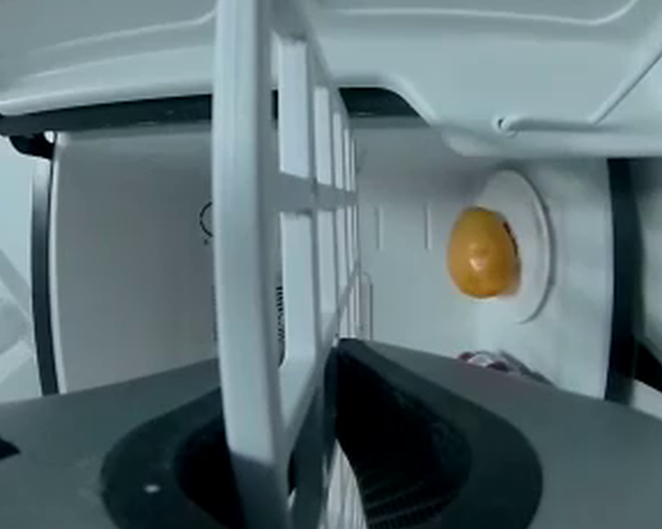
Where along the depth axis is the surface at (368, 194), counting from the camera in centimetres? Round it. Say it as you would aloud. forty-two centimetres
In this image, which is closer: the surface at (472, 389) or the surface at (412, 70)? the surface at (472, 389)
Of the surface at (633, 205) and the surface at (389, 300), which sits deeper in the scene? the surface at (389, 300)
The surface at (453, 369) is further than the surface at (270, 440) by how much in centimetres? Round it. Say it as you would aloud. three centimetres
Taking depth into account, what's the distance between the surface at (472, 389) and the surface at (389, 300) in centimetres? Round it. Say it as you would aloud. thirty-seven centimetres
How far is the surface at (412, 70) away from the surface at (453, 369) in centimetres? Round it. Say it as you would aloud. twelve centimetres
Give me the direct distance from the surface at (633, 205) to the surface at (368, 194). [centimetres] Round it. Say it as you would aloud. twenty-eight centimetres
